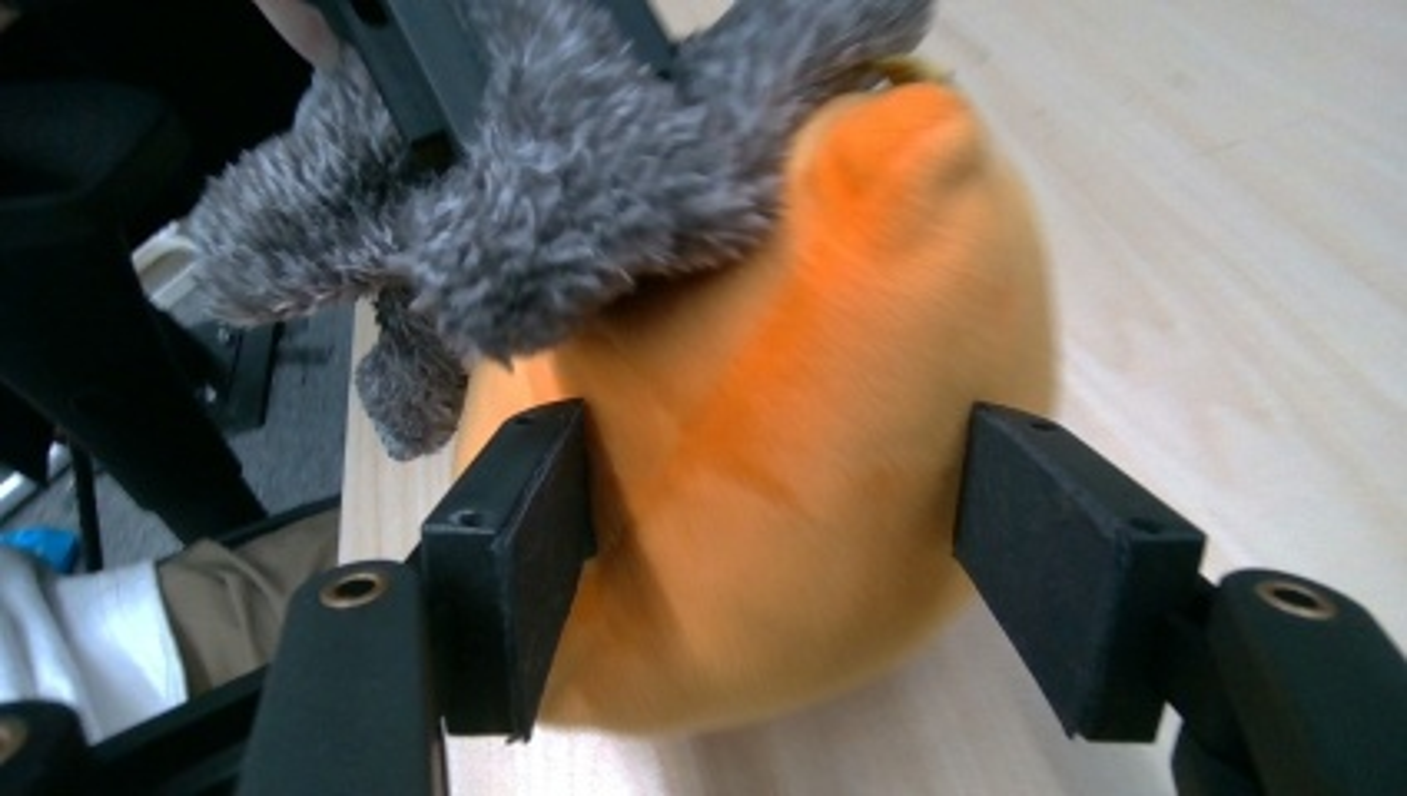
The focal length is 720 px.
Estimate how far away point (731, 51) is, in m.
0.104
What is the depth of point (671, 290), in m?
0.107
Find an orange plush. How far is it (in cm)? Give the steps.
Position in the image: (784, 373)
Edge pixels: (658, 282), (925, 637)
Apparent span = sqrt((925 - 658)**2 + (637 - 282)**2) = 444 px
True span ~ 6.7 cm
Depth = focal length * true span / apparent span = 720 * 6.7 / 444 = 10.9 cm
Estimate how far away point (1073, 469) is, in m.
0.079
